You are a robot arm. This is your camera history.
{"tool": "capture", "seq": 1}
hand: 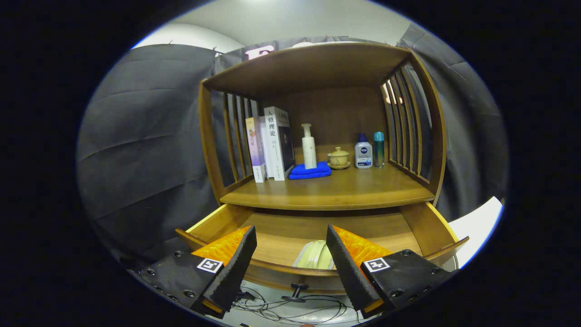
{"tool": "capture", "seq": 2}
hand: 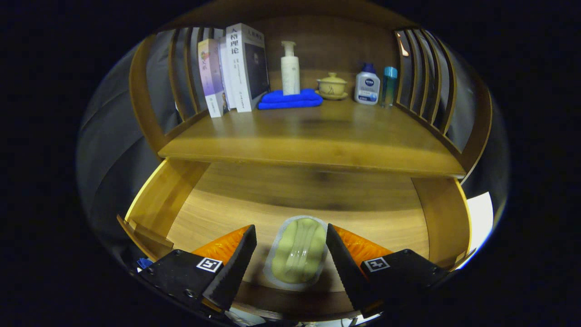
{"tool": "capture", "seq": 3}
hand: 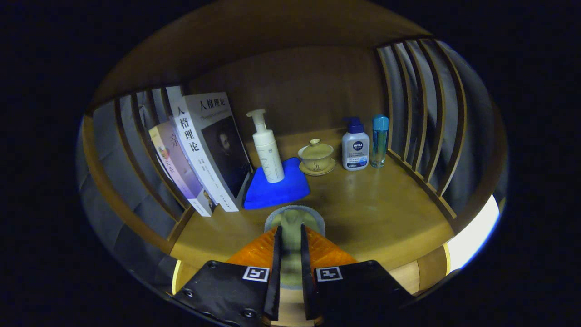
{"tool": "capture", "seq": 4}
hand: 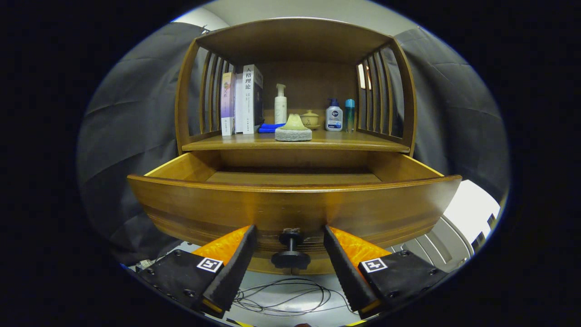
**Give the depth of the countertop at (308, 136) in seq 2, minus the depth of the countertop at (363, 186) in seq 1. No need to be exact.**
-15 centimeters.

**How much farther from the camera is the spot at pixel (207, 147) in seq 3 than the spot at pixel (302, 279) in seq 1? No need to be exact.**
9 centimeters.

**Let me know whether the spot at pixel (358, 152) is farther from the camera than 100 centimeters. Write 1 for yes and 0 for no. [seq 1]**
0

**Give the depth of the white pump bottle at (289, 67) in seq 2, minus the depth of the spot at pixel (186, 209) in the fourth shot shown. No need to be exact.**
13 centimeters.

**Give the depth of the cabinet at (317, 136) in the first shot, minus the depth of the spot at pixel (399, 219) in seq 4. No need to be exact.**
45 centimeters.

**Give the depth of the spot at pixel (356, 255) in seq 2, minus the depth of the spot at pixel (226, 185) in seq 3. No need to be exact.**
-19 centimeters.

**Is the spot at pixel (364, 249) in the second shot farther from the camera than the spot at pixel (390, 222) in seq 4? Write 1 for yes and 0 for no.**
0

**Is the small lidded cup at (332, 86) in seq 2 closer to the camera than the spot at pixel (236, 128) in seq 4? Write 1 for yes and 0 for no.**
1

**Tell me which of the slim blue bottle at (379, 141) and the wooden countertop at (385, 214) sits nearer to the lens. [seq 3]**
The wooden countertop.

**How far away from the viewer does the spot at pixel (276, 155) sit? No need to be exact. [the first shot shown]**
47 centimeters.

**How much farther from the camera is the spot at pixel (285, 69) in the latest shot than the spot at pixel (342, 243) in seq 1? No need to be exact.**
39 centimeters.

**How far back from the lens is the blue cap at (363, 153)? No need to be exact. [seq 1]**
47 centimeters.

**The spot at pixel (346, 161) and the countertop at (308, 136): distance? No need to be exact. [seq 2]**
7 centimeters.

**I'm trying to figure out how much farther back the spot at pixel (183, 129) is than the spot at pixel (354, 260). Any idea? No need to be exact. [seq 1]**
63 centimeters.

